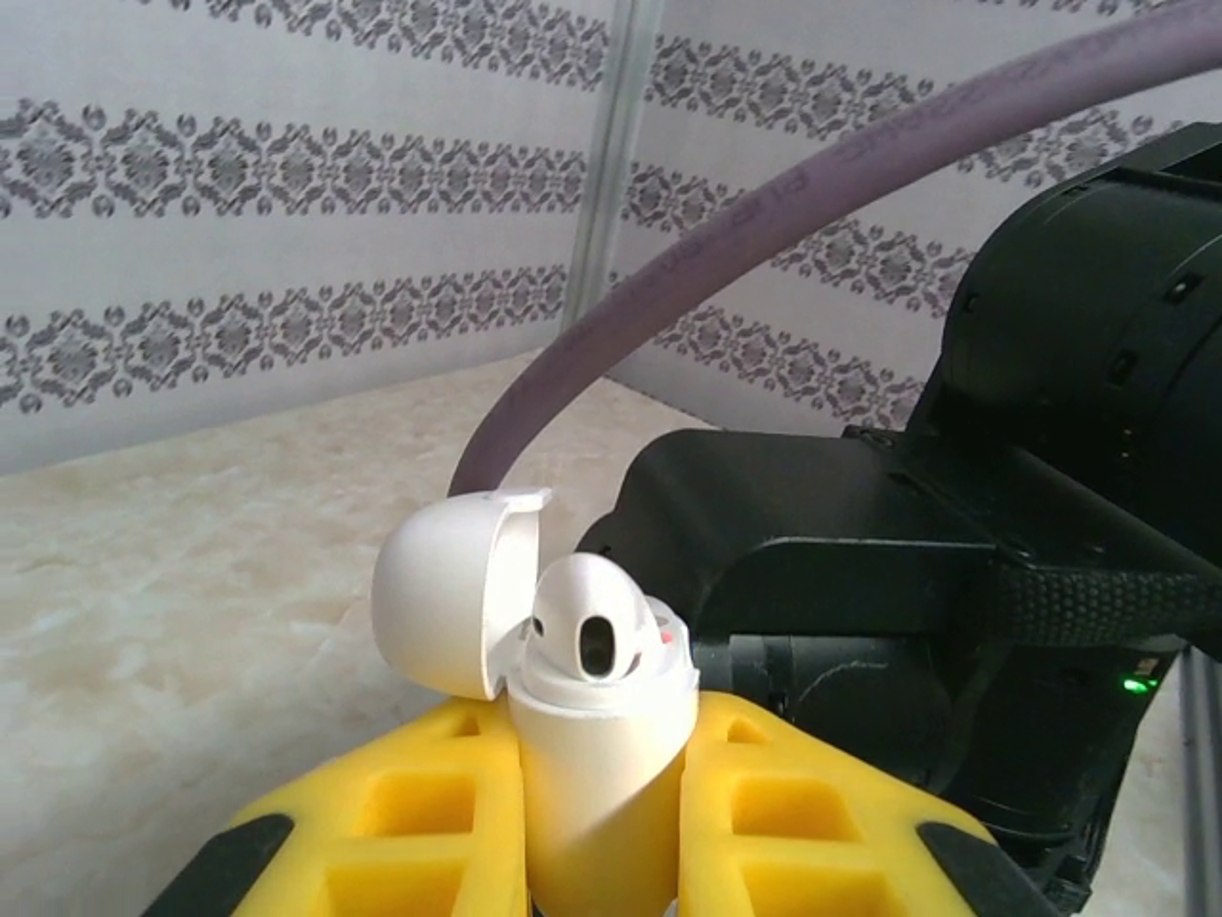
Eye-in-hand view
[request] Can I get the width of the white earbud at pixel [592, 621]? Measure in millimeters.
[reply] 12 millimeters.
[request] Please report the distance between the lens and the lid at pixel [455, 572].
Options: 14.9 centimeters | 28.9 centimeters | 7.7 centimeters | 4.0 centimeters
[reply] 7.7 centimeters
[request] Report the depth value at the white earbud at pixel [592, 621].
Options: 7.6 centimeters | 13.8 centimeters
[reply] 7.6 centimeters
